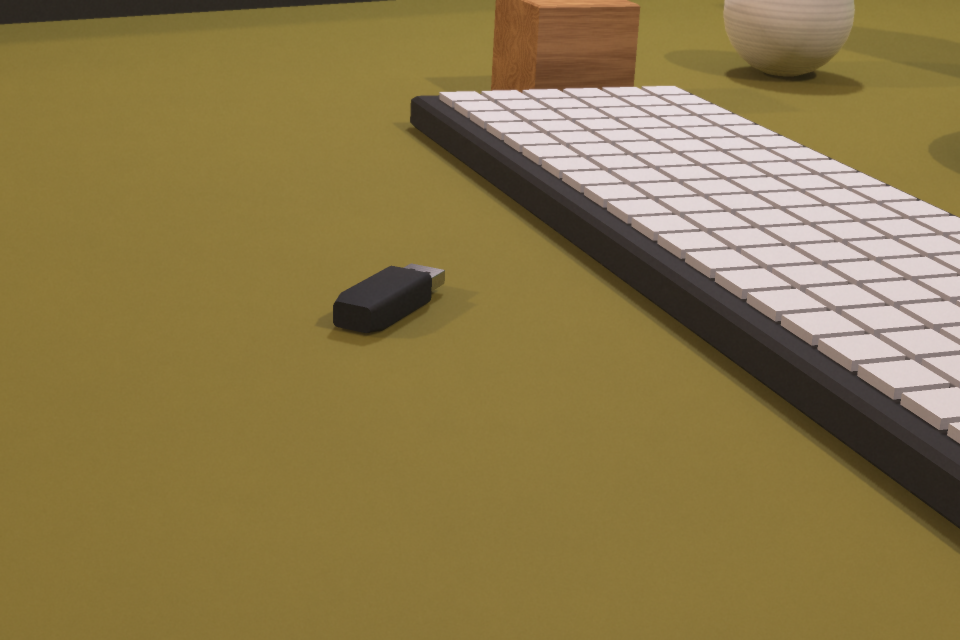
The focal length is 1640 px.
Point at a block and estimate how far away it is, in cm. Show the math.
Location: (564, 44)
Edge pixels: (493, 46), (636, 46)
Size in pixels = 636 − 493 = 143 px
Physical size ≈ 6.8 cm
Distance = focal length × physical size ÷ size in pixels = 1640 × 6.8 ÷ 143 = 78.0 cm
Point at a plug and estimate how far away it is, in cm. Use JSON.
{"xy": [386, 297], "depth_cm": 46.7}
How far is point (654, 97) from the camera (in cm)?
70.9
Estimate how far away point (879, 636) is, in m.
0.321
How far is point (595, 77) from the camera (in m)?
0.744
